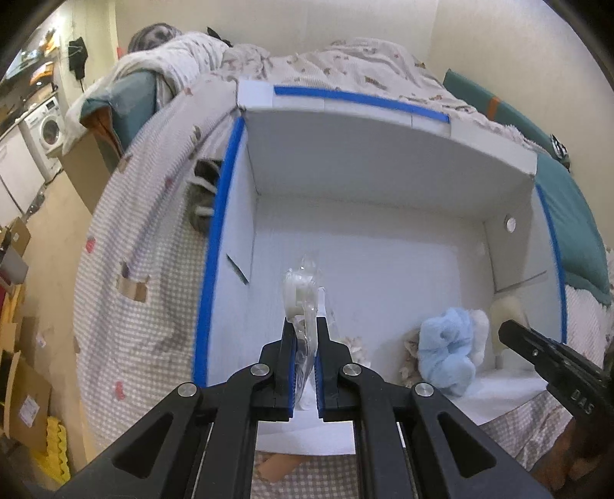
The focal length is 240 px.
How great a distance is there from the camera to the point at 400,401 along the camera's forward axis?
0.065m

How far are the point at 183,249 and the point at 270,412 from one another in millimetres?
258

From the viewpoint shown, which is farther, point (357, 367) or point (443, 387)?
point (443, 387)

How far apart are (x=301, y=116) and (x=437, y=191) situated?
17.4 cm

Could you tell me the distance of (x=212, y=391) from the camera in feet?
0.231

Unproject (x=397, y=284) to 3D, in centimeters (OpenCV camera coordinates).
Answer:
(10.1, 2.5, 24.4)

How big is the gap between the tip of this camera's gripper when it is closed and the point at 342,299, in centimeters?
11.3

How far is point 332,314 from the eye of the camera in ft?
0.730

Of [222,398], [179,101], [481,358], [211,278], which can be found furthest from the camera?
[179,101]

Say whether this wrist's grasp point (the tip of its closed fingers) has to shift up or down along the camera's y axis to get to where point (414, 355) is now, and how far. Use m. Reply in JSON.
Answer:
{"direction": "down", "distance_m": 0.061}

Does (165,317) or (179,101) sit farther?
(179,101)

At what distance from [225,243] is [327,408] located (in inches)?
4.50

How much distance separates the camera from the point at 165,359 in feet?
0.654

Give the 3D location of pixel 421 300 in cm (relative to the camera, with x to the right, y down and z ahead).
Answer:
(13.0, 4.4, 23.9)

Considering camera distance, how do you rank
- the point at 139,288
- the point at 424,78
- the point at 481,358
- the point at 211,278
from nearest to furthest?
the point at 211,278
the point at 481,358
the point at 139,288
the point at 424,78

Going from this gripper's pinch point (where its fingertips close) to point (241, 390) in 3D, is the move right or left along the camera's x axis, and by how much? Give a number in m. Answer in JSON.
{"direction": "left", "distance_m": 0.021}

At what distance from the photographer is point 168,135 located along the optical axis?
32.2 centimetres

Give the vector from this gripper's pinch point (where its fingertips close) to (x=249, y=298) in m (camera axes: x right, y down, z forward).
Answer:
(-0.055, 0.002, 0.103)

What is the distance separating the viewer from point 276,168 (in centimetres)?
22.2

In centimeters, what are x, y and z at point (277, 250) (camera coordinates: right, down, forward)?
(-2.9, -1.2, 25.1)

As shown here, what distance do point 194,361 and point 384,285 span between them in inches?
7.87

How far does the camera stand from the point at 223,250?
0.463ft

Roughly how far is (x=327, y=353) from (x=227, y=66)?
1.126m

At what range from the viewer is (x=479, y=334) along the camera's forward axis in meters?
0.190

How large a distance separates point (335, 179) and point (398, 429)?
0.229m

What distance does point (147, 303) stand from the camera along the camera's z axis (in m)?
0.231

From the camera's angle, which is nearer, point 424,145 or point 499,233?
point 424,145
